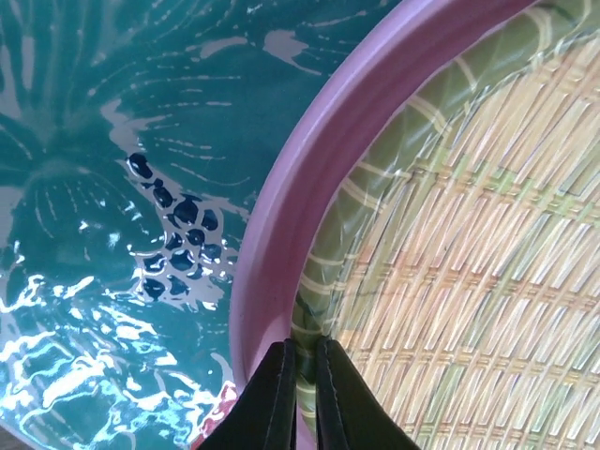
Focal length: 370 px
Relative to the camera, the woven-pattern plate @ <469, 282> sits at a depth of 0.123 meters.
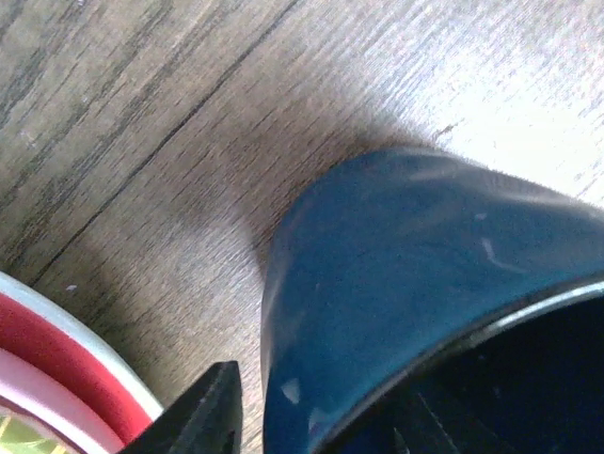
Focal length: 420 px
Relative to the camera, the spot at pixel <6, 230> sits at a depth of 0.120 meters.
